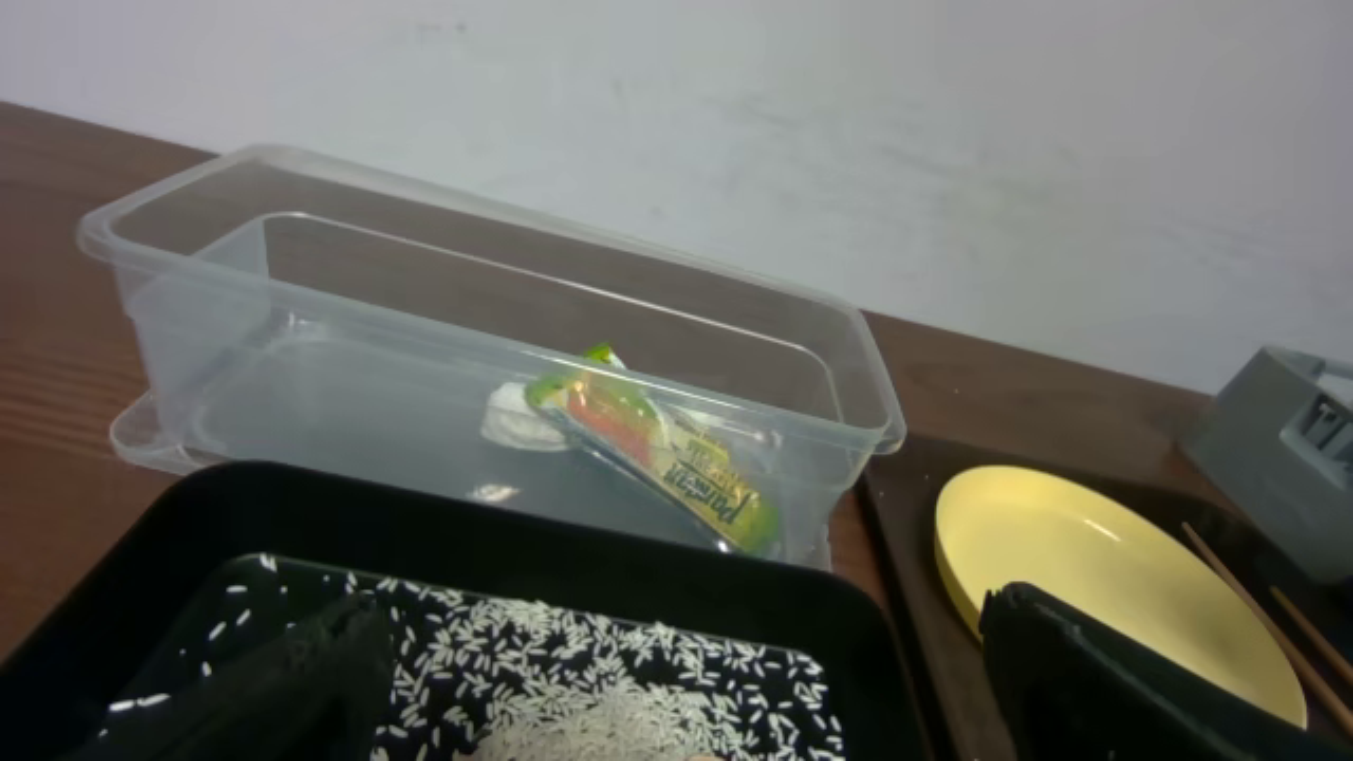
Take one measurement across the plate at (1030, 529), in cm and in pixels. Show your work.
True size ≈ 18.2 cm
Opposite edges: (938, 533), (1263, 625)
Size in the image = √((1263 − 938)² + (625 − 533)²) = 338 px
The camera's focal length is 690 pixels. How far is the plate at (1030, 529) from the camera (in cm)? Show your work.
Depth = focal length × true size / size in the image = 690 × 18.2 / 338 = 37.2 cm
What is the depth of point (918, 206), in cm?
58.7
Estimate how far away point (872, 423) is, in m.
0.29
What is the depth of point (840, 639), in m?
0.28
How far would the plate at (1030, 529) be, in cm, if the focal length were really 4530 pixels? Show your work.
Depth = focal length × true size / size in the image = 4530 × 18.2 / 338 = 243.9 cm
